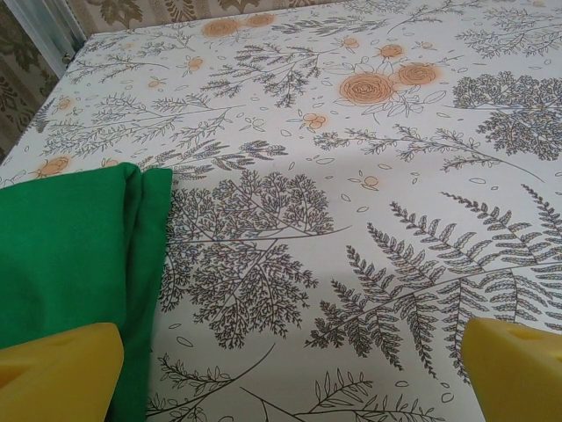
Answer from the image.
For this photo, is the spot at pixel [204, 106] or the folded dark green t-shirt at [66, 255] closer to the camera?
folded dark green t-shirt at [66, 255]

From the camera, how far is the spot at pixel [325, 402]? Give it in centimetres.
13.5

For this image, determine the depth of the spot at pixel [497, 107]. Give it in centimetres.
22.6

